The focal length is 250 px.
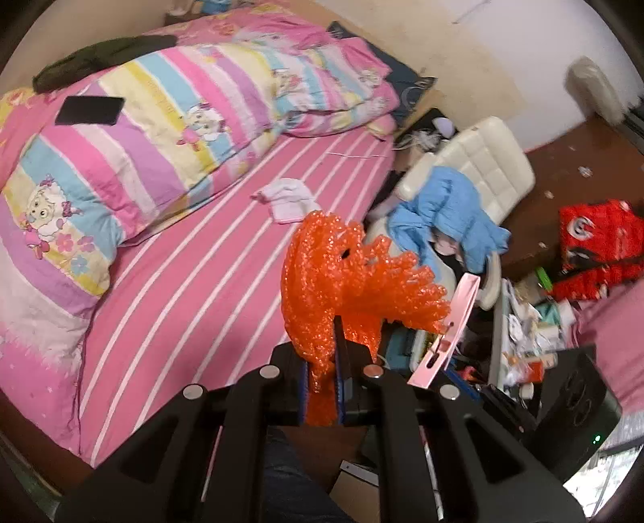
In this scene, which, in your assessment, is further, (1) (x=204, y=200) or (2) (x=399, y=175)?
(2) (x=399, y=175)

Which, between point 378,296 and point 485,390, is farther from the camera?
point 485,390

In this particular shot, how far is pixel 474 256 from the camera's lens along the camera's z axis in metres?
0.990

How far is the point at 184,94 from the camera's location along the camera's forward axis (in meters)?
0.393

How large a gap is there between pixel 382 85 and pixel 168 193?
1.058m

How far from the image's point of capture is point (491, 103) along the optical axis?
97.3 cm

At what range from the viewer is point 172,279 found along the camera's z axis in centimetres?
46.4

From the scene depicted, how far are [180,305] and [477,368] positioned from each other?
1.186m

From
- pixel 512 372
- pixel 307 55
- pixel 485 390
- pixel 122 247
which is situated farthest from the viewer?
pixel 307 55

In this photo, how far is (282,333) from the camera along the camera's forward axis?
558 millimetres

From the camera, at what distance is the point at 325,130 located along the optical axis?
839 mm

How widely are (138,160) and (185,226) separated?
20.7 cm

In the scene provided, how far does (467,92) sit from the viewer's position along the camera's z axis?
1.002m

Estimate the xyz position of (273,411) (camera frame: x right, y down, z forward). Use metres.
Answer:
(-0.014, 0.047, 0.066)

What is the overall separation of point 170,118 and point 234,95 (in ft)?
0.590

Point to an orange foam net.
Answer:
(342, 274)

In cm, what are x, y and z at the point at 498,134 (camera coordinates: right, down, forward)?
(84.5, -60.1, 82.9)

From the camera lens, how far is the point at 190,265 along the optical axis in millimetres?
497
